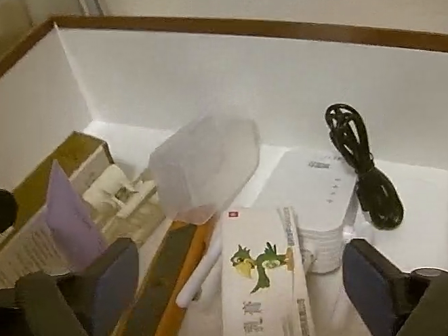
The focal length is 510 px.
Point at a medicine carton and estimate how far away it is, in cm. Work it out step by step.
Position in the image: (270, 296)
Edge pixels: (221, 299), (308, 297)
Apparent size = √((308 - 221)² + (299 - 297)²) = 87 px
Physical size ≈ 3.9 cm
Distance from the camera = focal length · physical size / apparent size = 510 · 3.9 / 87 = 22.9 cm
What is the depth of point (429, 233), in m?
0.323
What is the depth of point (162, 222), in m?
0.351
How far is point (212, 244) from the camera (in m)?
0.341
